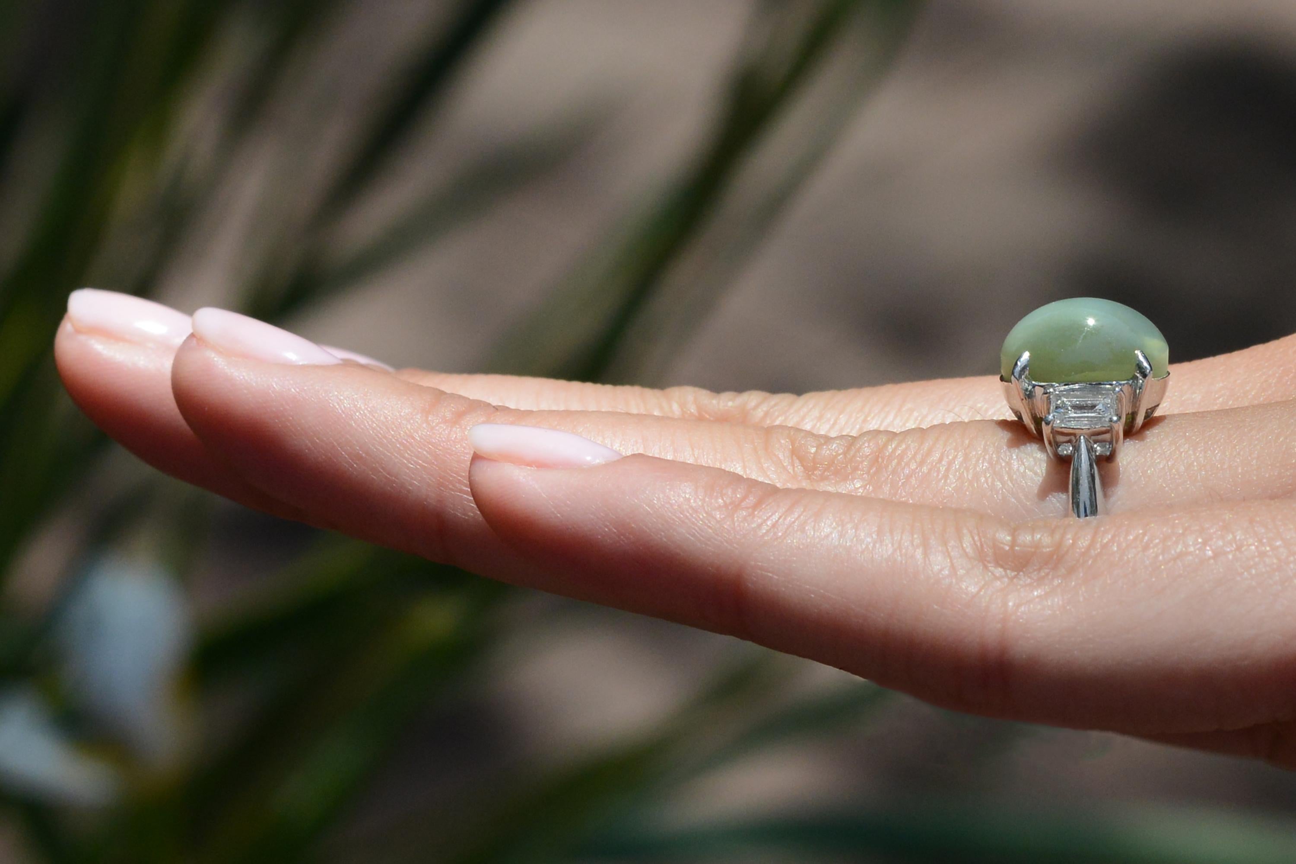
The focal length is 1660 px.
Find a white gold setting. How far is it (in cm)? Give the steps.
Pixel: (1085, 420)
Edge pixels: (1019, 419), (1155, 412)
Size in the image = √((1155 - 1019)² + (419 - 412)²) = 136 px
True size ≈ 1.1 cm
Depth = focal length · true size / size in the image = 1660 · 1.1 / 136 = 13.4 cm
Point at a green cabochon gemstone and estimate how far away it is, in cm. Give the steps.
Pixel: (1084, 342)
Edge pixels: (1003, 344), (1164, 341)
Size in the image = √((1164 - 1003)² + (344 - 341)²) = 161 px
True size ≈ 1.3 cm
Depth = focal length · true size / size in the image = 1660 · 1.3 / 161 = 13.4 cm
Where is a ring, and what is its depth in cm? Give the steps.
Pixel: (1085, 383)
Edge pixels: (1082, 515), (1085, 297)
Size in the image = √((1085 - 1082)² + (515 - 297)²) = 218 px
True size ≈ 1.8 cm
Depth = focal length · true size / size in the image = 1660 · 1.8 / 218 = 13.7 cm
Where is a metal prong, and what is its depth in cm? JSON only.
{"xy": [1143, 388], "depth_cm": 13.9}
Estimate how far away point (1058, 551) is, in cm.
12.5
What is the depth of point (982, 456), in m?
0.143
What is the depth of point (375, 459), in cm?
13.4
